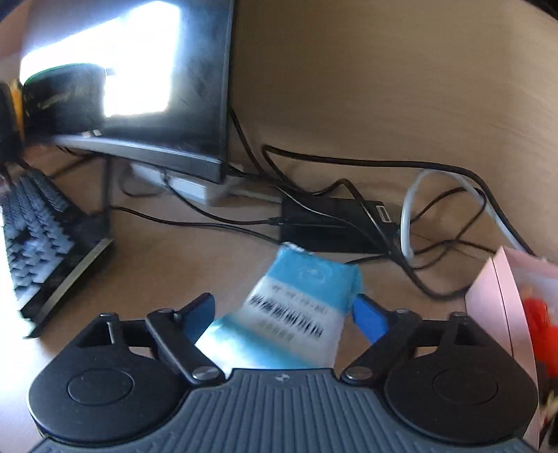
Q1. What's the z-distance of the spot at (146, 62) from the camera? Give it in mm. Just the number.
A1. 169

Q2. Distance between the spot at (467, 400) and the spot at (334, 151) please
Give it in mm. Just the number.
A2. 271

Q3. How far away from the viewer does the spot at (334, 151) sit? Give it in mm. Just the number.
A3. 275

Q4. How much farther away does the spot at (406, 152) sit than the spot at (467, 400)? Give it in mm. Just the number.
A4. 197

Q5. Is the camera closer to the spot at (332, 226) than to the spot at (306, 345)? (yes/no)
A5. No.

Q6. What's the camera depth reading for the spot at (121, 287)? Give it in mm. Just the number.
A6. 201

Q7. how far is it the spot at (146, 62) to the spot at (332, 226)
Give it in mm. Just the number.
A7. 232

